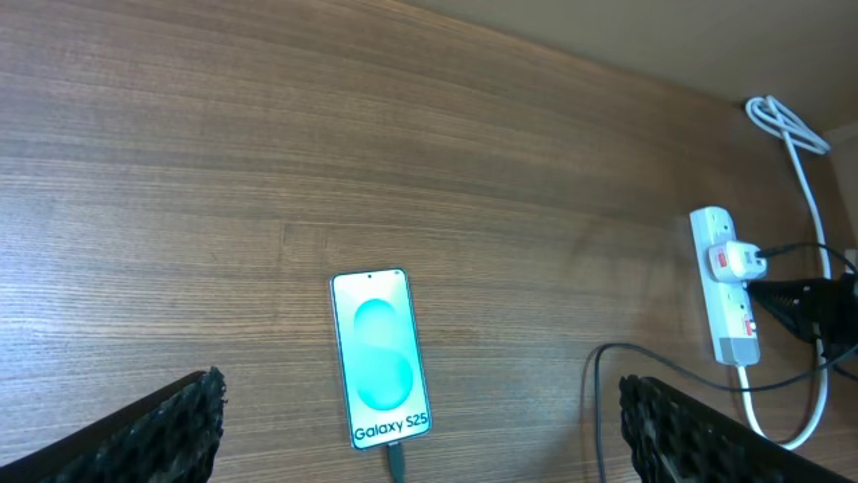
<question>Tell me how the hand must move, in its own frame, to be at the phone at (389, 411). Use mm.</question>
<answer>In the end effector's own frame, reaching the phone at (389, 411) takes a move of 34 mm to the left, 215 mm down and 194 mm forward.</answer>
